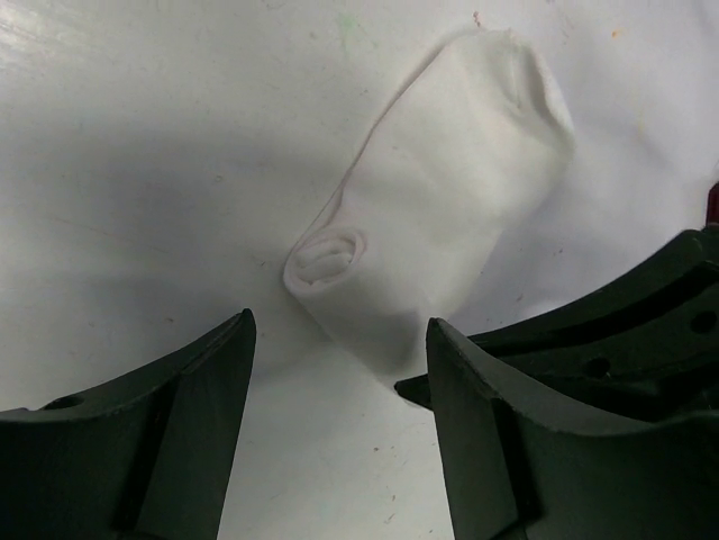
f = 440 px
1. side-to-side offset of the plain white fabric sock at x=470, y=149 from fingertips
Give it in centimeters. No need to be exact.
right: 5 cm
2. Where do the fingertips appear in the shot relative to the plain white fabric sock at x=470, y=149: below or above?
below
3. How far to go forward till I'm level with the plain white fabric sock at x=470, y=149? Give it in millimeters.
69 mm
